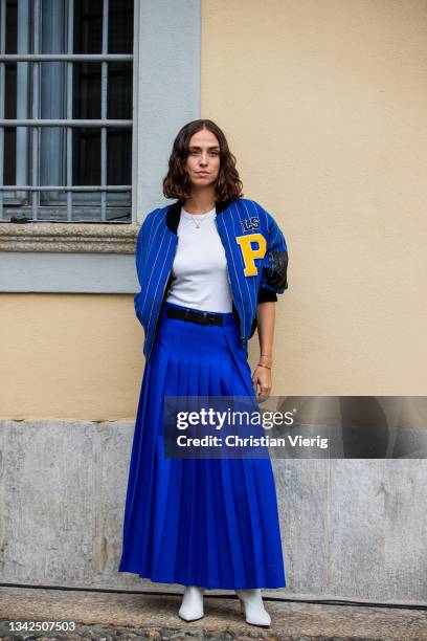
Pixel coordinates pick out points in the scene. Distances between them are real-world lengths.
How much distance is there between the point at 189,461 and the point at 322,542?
946 millimetres

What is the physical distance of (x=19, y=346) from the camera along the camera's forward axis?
15.5ft

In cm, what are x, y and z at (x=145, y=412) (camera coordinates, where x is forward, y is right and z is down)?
(416, -30, 40)

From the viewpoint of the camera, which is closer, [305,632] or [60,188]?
[305,632]

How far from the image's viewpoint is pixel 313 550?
4578 millimetres

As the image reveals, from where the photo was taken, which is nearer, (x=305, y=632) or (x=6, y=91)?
(x=305, y=632)

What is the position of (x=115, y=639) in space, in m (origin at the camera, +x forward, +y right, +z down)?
(4.00, -0.41, 1.34)

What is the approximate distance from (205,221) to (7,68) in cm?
157

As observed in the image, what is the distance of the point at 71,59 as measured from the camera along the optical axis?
15.8ft

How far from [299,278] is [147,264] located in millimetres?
888

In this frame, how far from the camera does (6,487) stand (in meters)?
4.68

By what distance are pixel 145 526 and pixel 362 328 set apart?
4.69ft

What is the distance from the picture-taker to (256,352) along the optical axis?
467 centimetres

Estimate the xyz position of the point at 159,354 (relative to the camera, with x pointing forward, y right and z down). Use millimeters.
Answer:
(4121, -234, 147)

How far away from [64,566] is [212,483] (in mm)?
1129

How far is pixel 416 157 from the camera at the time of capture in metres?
4.58

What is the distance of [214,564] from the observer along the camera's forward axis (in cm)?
398

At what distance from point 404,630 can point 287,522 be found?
74 centimetres

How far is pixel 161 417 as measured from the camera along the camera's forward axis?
13.4ft

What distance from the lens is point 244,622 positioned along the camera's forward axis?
4.15 m

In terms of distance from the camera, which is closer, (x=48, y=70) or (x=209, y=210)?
(x=209, y=210)
